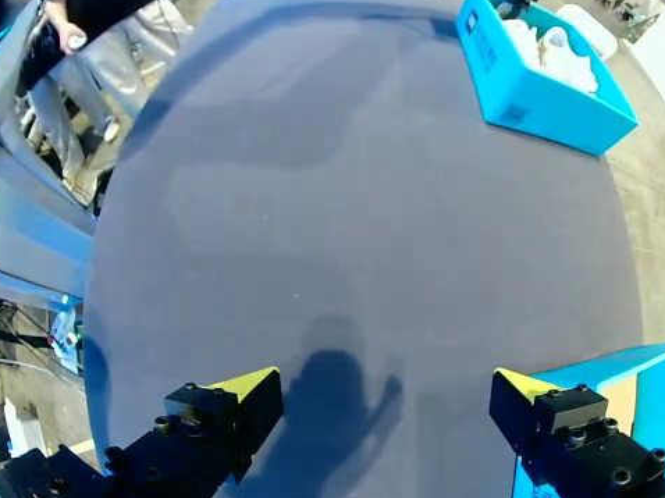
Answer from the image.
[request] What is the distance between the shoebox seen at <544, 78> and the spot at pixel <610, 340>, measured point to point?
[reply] 437 mm
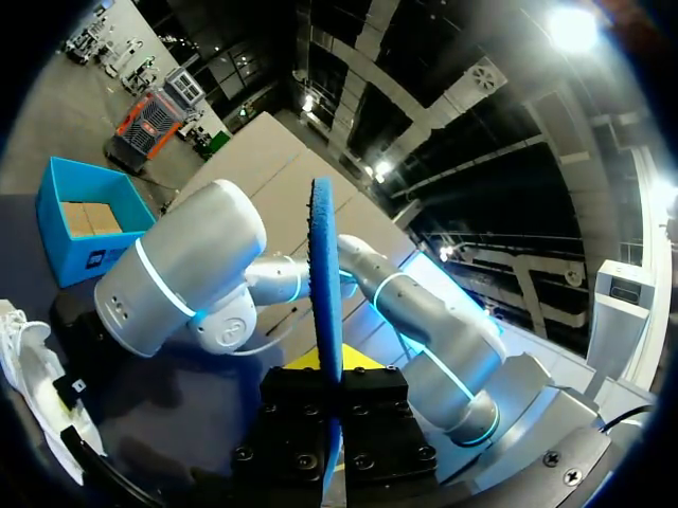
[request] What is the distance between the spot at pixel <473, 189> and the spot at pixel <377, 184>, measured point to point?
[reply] 3948 mm
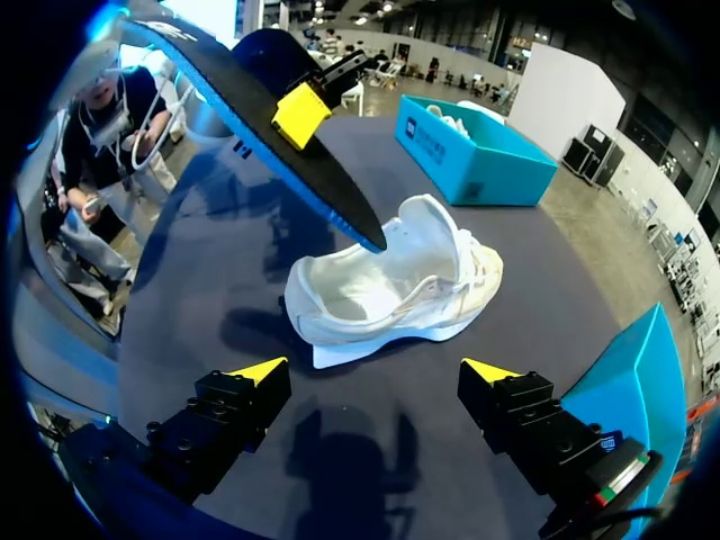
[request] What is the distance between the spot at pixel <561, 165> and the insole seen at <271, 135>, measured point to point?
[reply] 5831 mm
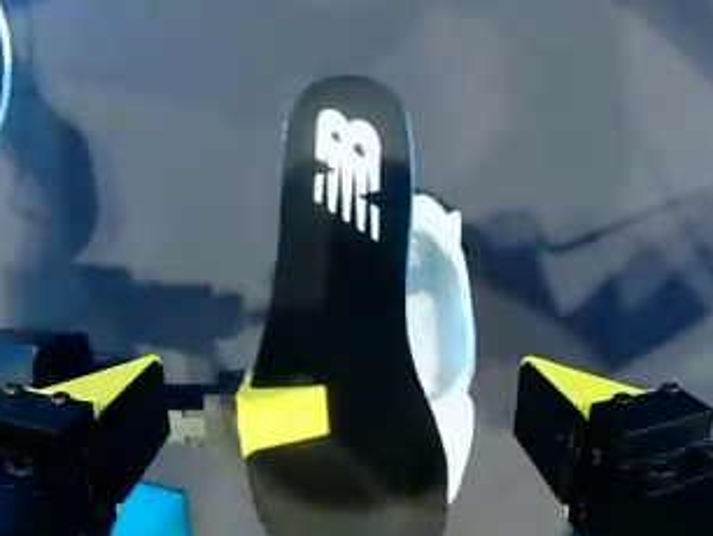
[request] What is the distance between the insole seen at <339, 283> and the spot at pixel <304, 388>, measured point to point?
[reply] 47 mm
